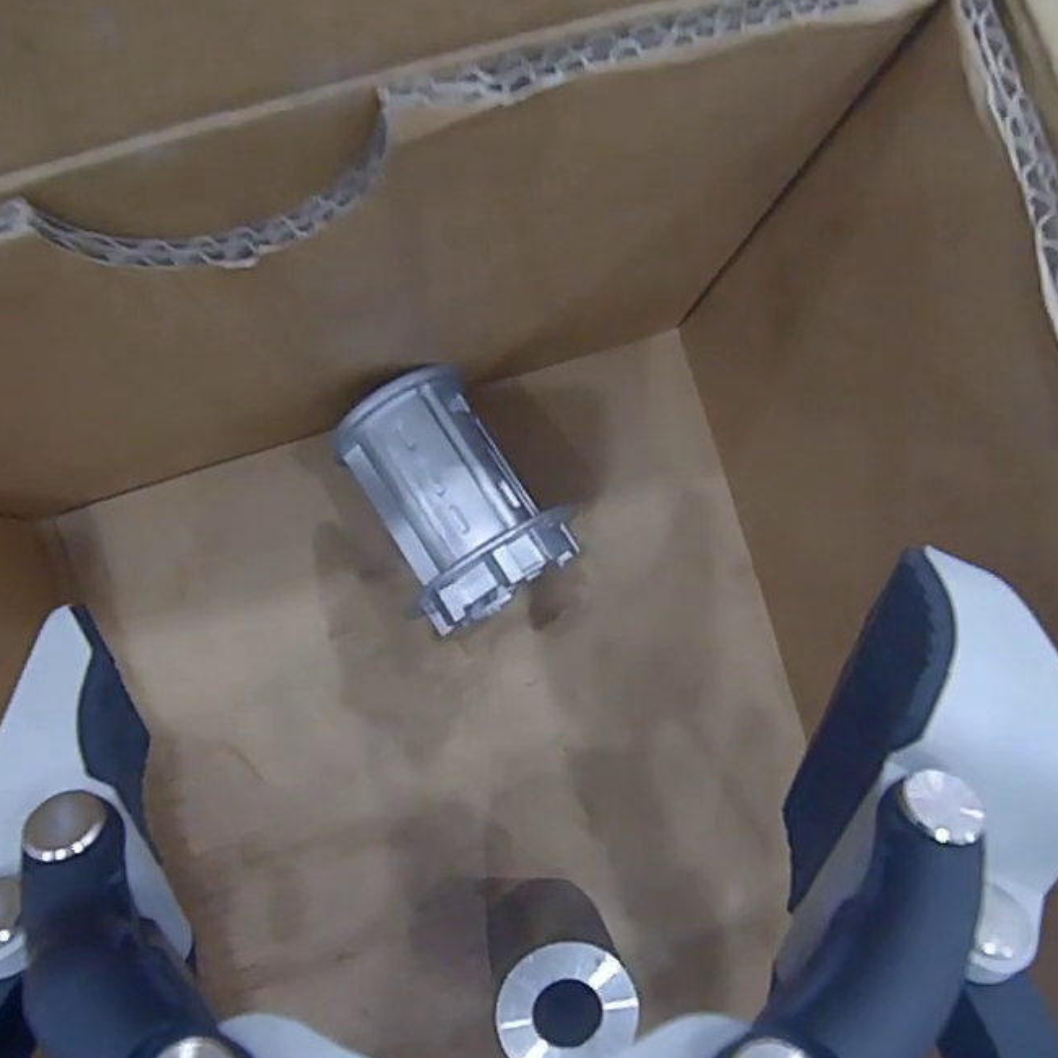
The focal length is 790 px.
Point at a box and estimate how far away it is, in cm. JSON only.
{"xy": [48, 100], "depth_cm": 9.3}
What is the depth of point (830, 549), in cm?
19.8
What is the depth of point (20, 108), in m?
0.092
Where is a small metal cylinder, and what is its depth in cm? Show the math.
Position in the image: (432, 471)
Edge pixels: (372, 393), (514, 591)
Size in the image = sqrt((514 - 372)^2 + (591 - 393)^2) = 244 px
Real size: about 6.4 cm
Distance from the camera = focal length * real size / size in the image = 790 * 6.4 / 244 = 20.7 cm
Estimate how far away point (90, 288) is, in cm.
12.7
